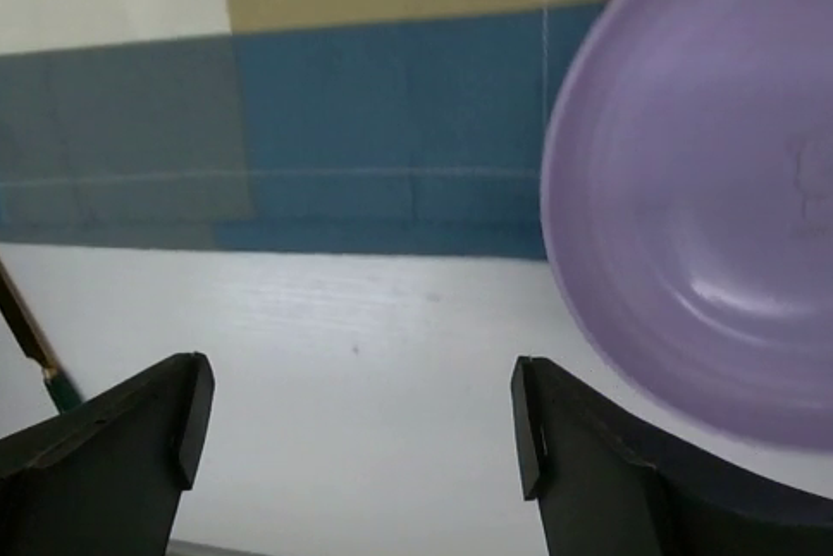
Question: Does reaching the dark green handle at (x=62, y=383) mean moving the hand left or right?
Answer: left

Question: Advance the TCP 22 cm along its approach direction: would it remain short of the dark green handle at (x=62, y=383)? Write 1 for yes and 0 for no.
Answer: 0

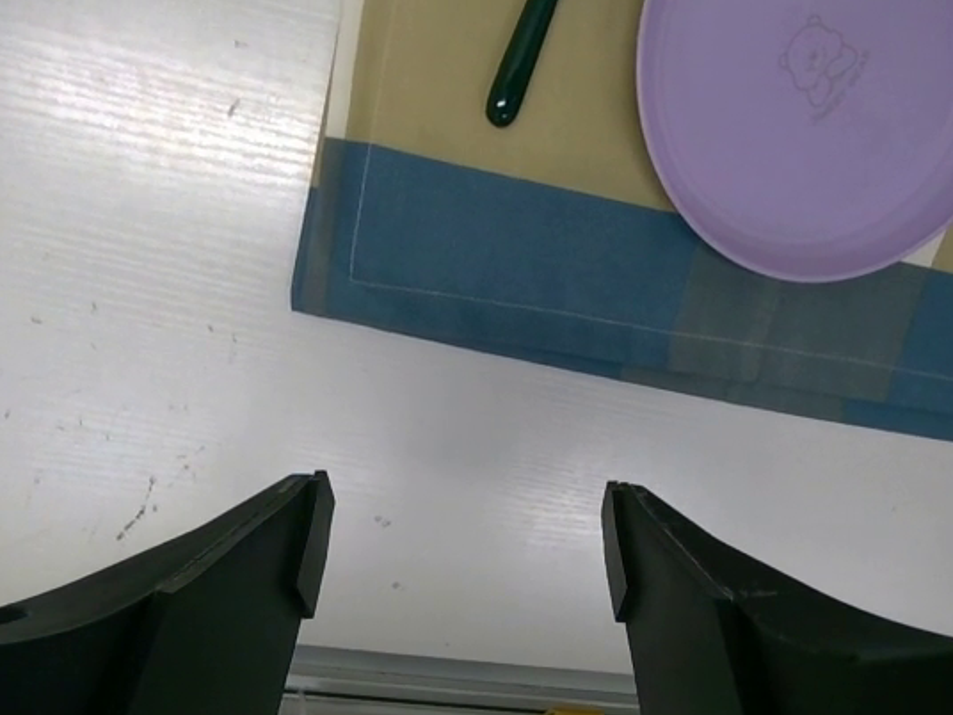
Question: Does reaching the plate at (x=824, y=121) mean moving the hand left or right?
Answer: right

Question: Advance the TCP 11 cm along its approach direction: would it remain short of the plate? Write 1 for yes and 0 for no.
Answer: 1

